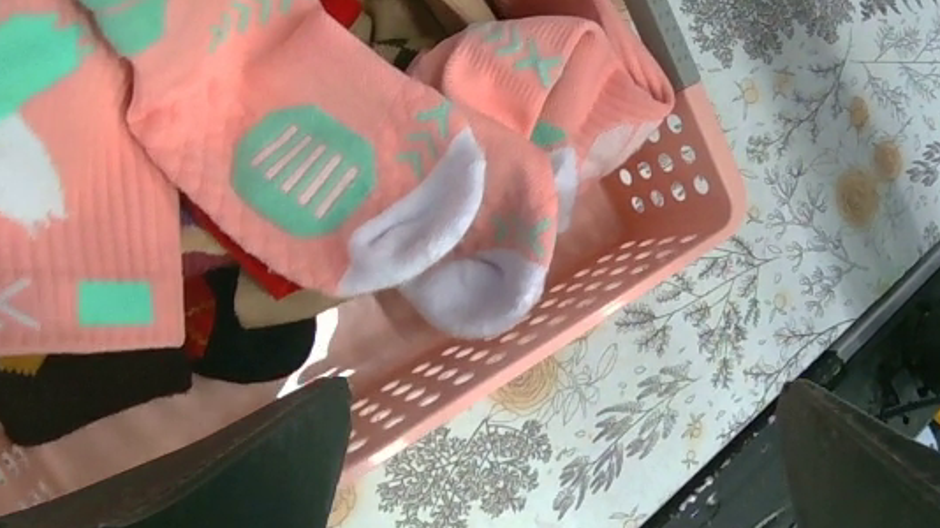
remaining stroke from the fingertips to the basket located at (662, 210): 0.184 m
the basket left-right relation to gripper: right
